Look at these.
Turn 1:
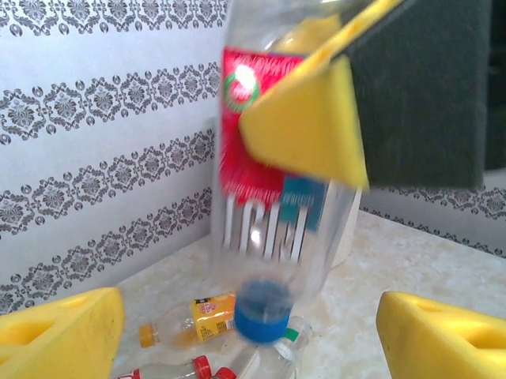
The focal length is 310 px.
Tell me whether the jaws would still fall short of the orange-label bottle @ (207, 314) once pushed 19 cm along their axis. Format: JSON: {"result": true}
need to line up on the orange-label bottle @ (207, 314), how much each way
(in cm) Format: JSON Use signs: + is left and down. {"left_cm": 6.1, "down_cm": 28.4}
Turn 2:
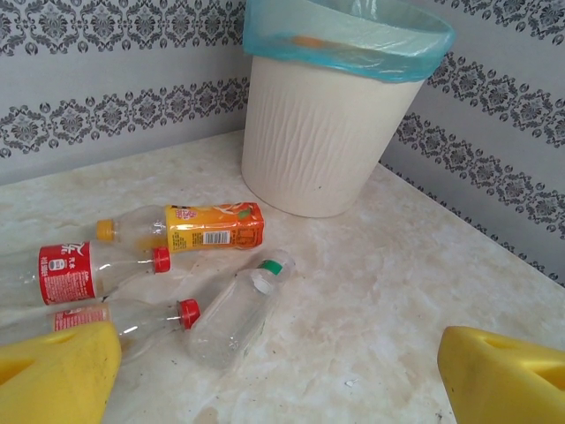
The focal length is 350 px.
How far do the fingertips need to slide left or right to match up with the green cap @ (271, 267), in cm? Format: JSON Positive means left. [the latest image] {"left_cm": 0.9}
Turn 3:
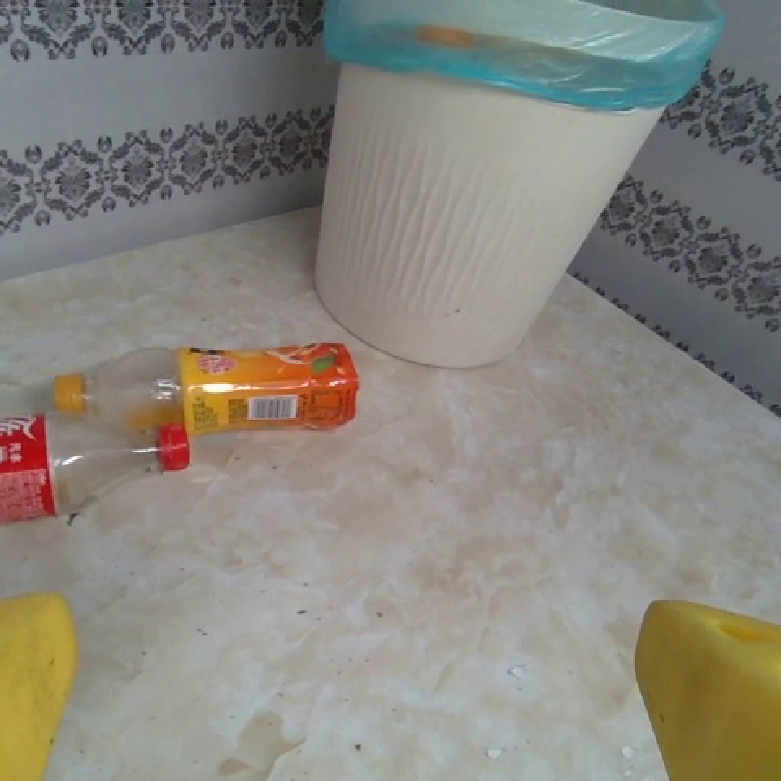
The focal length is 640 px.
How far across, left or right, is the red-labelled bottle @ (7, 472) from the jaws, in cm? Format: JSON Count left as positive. {"left_cm": 19.0}
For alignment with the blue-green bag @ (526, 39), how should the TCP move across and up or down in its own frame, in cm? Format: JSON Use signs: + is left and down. {"left_cm": -9.9, "down_cm": -9.6}
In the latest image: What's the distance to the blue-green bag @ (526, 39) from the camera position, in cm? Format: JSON {"result_cm": 37.2}
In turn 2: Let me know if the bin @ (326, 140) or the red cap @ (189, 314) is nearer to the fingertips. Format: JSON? {"result": "red cap"}
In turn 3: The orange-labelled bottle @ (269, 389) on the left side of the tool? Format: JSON {"result": true}
